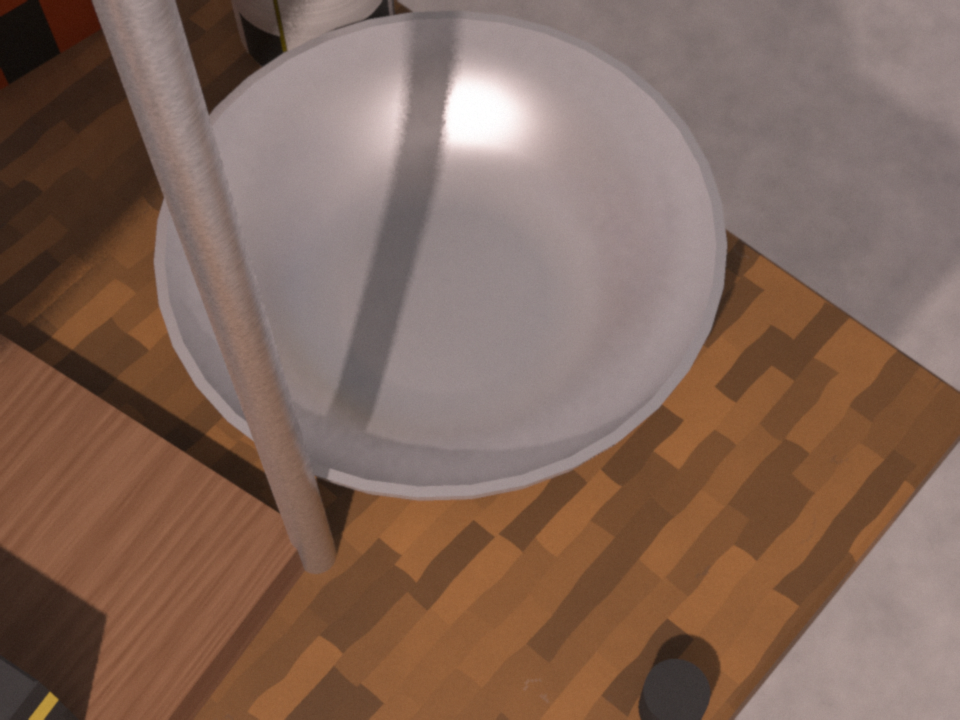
The bowl at (459, 251) and point (827, 68): which of them is farther from the lens? Point (827, 68)
How far is the cap at (674, 692) from me, looking through this camera? 37.7 cm
So is point (813, 638) further from the camera than 300 cm, would you say? Write 1 for yes and 0 for no. 0
Say which is more distant from the camera: point (672, 614) or point (169, 25). Point (672, 614)
What's the distance from my viewpoint to point (356, 385)? 43.4 cm
Length of the straight line joining the bowl at (459, 251) and the cap at (674, 692)? 15.3 cm
